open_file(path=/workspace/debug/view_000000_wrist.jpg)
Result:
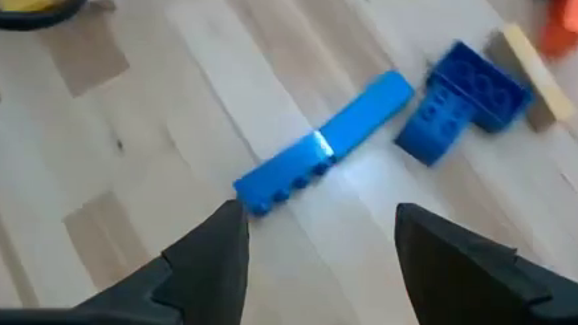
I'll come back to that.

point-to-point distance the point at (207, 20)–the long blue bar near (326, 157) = 0.142 m
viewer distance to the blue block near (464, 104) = 0.292 m
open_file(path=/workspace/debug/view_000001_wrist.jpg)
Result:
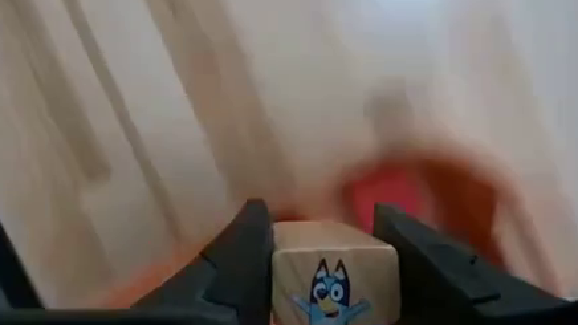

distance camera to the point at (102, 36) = 0.244 m
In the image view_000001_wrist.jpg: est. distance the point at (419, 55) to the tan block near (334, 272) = 0.182 m
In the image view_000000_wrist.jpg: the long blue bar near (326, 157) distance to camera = 0.285 m
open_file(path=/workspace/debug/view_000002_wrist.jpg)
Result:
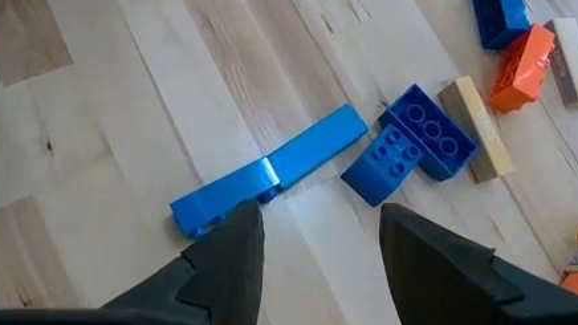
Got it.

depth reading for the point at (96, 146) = 0.276 m
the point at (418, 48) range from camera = 0.342 m
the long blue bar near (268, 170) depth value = 0.276 m
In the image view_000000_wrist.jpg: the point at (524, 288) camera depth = 0.063 m
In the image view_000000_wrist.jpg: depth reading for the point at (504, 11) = 0.332 m
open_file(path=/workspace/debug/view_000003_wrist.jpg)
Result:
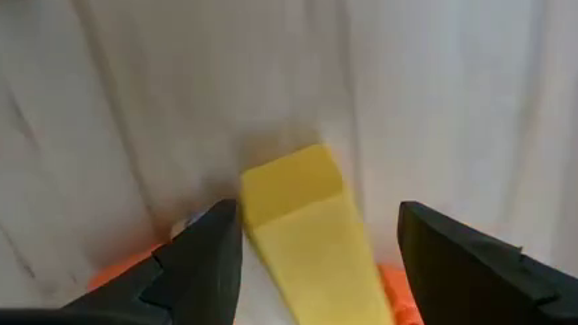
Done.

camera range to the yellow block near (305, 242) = 0.126 m
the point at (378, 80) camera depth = 0.139 m
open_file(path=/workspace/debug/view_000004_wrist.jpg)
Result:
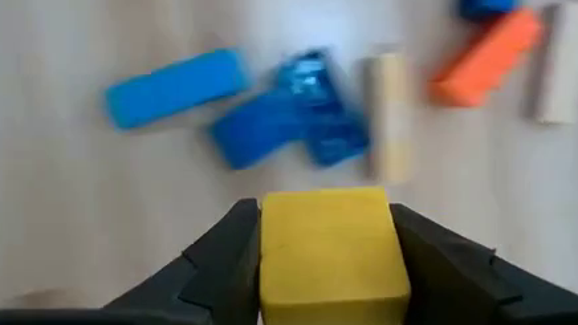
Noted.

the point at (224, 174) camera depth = 0.263 m
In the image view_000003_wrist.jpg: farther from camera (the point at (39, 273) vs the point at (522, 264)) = The point at (39, 273)
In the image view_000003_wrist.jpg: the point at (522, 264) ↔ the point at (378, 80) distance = 0.081 m
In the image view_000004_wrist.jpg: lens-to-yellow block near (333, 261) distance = 0.088 m
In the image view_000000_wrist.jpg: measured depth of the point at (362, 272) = 0.287 m
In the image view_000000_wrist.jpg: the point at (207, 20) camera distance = 0.325 m
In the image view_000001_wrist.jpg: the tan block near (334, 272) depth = 0.086 m
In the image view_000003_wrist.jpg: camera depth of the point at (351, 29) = 0.130 m
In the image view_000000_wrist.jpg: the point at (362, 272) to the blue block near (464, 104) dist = 0.132 m
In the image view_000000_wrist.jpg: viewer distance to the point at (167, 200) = 0.295 m
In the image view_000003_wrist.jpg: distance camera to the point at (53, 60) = 0.118 m
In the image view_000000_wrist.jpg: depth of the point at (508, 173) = 0.304 m
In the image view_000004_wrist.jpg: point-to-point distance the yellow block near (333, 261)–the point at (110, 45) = 0.212 m
